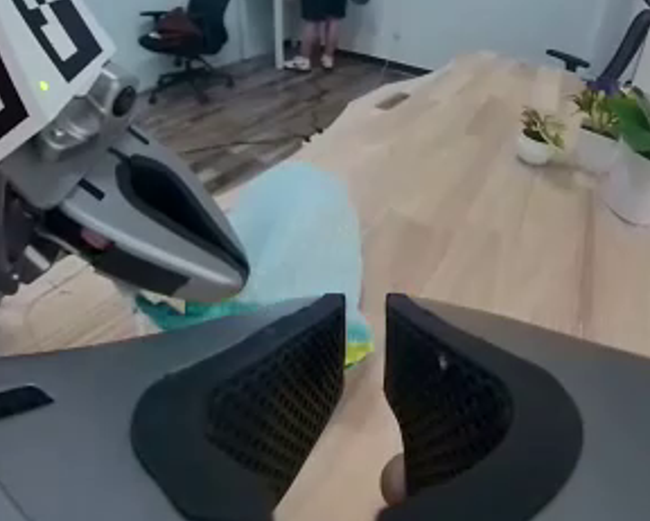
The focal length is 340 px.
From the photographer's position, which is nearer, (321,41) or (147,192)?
(147,192)

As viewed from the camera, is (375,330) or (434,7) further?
(434,7)

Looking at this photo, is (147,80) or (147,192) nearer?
(147,192)

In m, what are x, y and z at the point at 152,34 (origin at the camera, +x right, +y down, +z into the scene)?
(-1.356, -1.549, 2.020)

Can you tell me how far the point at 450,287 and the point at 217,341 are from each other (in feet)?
0.880

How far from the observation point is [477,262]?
0.335 metres

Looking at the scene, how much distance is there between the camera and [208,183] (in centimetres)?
169.8

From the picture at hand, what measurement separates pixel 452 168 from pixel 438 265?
0.190 metres

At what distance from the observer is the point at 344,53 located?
120.16 inches

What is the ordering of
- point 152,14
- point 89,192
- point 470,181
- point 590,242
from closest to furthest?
1. point 89,192
2. point 590,242
3. point 470,181
4. point 152,14

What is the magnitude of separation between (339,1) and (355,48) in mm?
585

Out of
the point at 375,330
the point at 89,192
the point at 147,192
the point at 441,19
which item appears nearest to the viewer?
the point at 89,192

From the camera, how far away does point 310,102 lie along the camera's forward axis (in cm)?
236.0

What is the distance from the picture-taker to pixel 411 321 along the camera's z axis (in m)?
0.103

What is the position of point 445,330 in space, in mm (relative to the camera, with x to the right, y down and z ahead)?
(31, 20, 92)

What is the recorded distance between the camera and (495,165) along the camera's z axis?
0.454 m

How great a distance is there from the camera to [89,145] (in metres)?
0.142

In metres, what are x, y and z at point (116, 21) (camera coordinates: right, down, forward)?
(-1.670, -1.640, 1.948)

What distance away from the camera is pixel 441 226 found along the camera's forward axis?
37.2cm

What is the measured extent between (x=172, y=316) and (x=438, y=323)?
158 mm

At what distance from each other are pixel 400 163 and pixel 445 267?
191 millimetres

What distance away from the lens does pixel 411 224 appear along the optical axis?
37.5 centimetres

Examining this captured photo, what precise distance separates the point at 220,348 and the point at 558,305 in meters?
0.318
